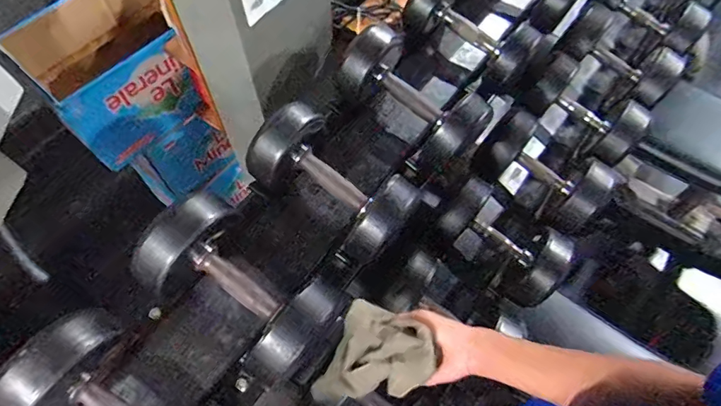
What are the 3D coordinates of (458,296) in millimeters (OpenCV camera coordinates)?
(219, 208, 1029)

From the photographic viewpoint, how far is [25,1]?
1.75 metres

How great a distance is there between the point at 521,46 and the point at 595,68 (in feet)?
1.83

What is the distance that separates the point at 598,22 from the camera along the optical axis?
1.26 m

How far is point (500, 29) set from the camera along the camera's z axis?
38.78 inches

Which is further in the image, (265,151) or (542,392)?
(265,151)

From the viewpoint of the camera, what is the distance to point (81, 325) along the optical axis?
56.6 cm

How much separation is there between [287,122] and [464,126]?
291 millimetres

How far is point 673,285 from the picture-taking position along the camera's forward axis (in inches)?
69.21

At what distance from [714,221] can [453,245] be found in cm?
112.8

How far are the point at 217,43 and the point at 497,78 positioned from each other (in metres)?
0.54

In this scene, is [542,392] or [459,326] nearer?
[542,392]

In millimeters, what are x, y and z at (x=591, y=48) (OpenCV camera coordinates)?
(617, -413, 1233)

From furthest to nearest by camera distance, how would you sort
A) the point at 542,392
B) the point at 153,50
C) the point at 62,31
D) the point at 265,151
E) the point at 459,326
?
the point at 62,31 → the point at 153,50 → the point at 265,151 → the point at 459,326 → the point at 542,392

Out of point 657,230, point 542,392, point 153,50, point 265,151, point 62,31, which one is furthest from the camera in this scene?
point 657,230

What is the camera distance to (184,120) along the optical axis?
1.26 metres

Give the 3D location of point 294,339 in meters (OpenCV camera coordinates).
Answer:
(-0.082, 0.169, 0.571)

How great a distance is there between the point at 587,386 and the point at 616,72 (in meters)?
1.05

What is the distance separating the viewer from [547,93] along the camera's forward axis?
3.565 feet

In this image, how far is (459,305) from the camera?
3.379 feet

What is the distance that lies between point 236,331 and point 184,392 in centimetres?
10.5

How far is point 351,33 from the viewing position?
3.509 feet

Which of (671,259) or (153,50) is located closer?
(153,50)
